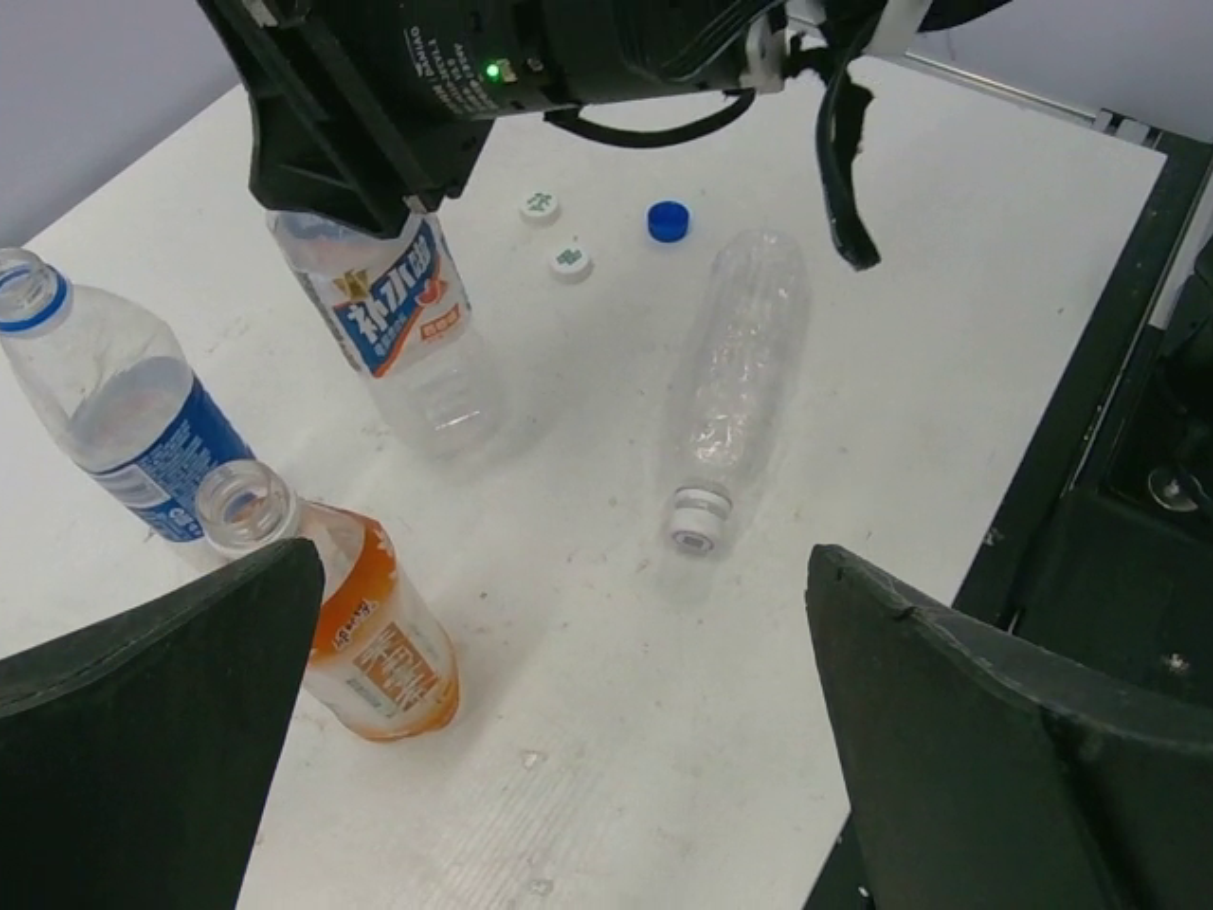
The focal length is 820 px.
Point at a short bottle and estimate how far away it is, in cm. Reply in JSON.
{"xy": [398, 311], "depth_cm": 36.7}
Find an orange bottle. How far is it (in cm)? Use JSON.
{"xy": [359, 634], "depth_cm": 30.0}
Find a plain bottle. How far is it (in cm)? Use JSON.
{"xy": [734, 372], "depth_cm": 53.4}
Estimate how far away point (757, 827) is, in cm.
40.0
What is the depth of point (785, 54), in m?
0.23
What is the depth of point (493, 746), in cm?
42.5
